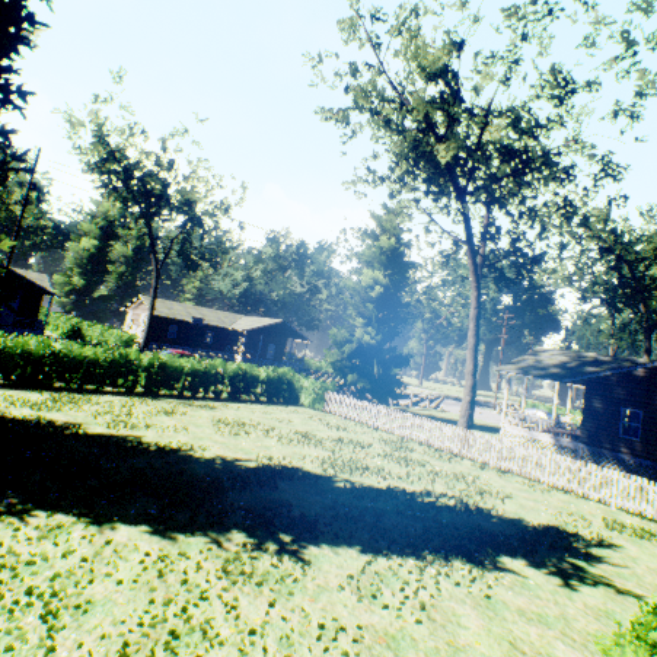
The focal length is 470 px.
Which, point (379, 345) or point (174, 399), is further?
point (379, 345)

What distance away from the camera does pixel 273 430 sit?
21.5 metres

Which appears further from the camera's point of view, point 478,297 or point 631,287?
point 631,287

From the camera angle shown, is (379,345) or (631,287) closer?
(379,345)

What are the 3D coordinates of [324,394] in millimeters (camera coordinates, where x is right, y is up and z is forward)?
(-186, -4007, 30059)

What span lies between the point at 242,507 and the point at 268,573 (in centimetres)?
312

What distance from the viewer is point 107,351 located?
2464 cm

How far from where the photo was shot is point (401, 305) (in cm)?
3595

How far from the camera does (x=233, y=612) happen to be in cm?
736

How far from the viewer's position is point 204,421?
2109 cm

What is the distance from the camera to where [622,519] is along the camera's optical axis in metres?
15.9

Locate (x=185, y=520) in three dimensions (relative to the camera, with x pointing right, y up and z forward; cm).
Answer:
(-294, -396, 1036)

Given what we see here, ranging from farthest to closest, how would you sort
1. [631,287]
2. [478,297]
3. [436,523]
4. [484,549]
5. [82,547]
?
[631,287] > [478,297] > [436,523] > [484,549] > [82,547]

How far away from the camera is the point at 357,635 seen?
284 inches

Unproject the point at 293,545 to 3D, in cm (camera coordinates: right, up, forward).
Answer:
(-67, -432, 991)

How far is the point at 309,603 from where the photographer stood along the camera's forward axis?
7881 millimetres

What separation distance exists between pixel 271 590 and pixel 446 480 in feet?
35.7

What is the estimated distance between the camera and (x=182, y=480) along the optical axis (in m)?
12.8

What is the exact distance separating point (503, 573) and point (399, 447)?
1200cm

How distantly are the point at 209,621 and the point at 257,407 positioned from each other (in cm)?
2089

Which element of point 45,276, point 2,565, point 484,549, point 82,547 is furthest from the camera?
point 45,276

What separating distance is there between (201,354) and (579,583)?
6379cm

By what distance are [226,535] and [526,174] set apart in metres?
19.8
